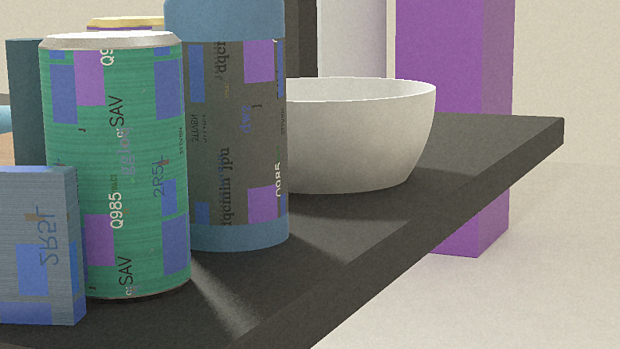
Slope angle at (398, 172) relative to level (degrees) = 61
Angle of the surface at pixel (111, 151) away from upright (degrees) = 0
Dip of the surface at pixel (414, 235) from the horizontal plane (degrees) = 90
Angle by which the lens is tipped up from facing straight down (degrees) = 79
